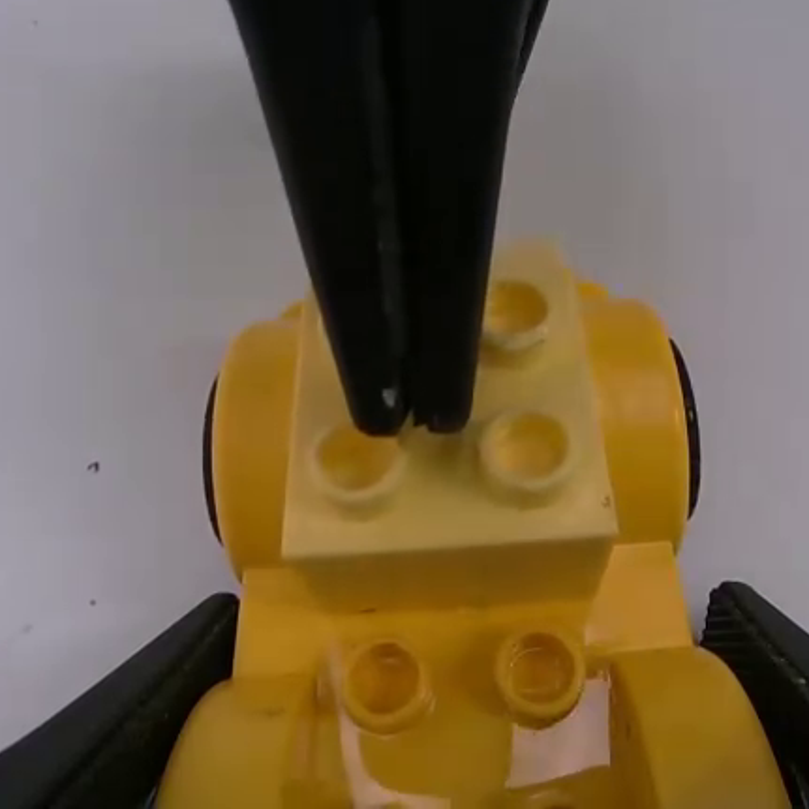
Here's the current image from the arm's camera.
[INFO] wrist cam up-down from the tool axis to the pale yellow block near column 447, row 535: up 1.0 inches
